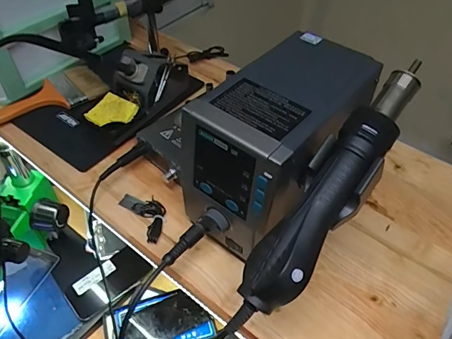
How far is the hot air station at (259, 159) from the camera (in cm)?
41.5
